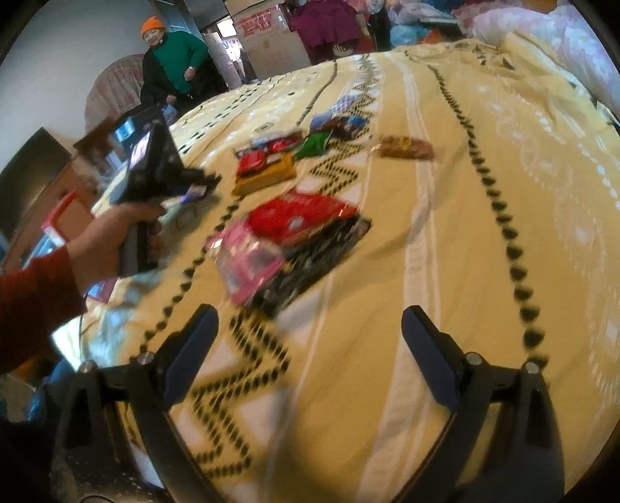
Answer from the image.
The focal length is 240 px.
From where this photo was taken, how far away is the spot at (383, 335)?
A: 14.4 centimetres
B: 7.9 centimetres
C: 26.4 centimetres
A
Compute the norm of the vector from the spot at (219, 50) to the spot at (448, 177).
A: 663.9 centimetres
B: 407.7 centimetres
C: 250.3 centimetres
B
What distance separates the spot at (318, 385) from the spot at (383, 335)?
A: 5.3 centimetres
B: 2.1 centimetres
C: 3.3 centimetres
A
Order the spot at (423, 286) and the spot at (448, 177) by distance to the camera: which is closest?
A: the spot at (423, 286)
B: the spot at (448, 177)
A
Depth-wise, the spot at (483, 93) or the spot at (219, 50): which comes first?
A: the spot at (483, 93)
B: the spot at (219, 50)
A
